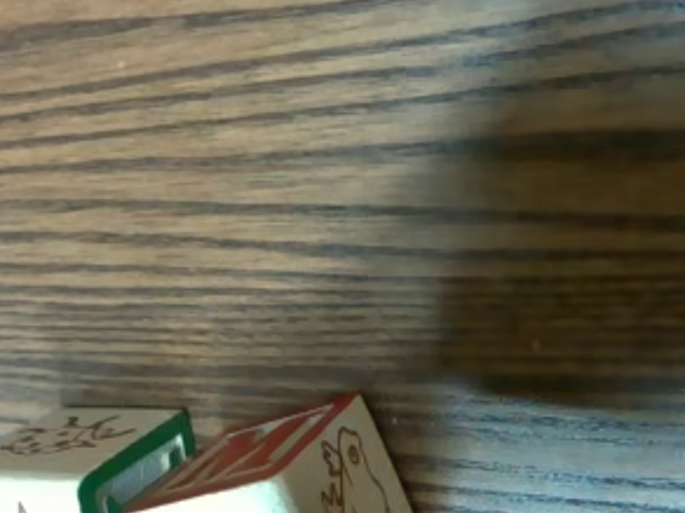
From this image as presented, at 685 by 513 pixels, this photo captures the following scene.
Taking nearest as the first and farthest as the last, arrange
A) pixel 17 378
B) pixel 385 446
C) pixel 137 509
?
pixel 137 509, pixel 385 446, pixel 17 378

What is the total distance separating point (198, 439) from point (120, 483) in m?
0.02

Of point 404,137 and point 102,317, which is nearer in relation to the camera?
point 404,137

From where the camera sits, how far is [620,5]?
9.7cm

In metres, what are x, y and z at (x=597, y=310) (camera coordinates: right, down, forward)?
(0.036, 0.008, 0.106)

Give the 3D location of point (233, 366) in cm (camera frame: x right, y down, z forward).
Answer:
(-1.9, 1.9, 13.2)

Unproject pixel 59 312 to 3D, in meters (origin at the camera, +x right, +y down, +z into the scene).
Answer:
(-0.053, 0.011, 0.144)

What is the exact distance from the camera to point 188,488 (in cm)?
10.3

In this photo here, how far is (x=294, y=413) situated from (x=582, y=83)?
0.222 ft

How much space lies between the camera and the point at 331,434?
4.33 inches

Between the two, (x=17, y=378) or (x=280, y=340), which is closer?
(x=280, y=340)

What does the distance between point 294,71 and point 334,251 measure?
0.03 meters

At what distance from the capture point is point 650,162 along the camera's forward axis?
0.10 m

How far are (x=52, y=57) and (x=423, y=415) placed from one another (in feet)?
0.28

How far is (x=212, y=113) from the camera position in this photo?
0.12 meters

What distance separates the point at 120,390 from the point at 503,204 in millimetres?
80

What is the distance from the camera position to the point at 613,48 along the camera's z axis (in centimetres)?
9.8

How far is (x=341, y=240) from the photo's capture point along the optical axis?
11.9 centimetres

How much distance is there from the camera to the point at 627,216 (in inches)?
4.01

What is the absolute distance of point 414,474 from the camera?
0.12 meters

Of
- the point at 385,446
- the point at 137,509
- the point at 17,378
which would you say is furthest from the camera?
the point at 17,378

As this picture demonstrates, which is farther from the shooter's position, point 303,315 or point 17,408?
point 17,408

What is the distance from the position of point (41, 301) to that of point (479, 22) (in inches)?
3.74
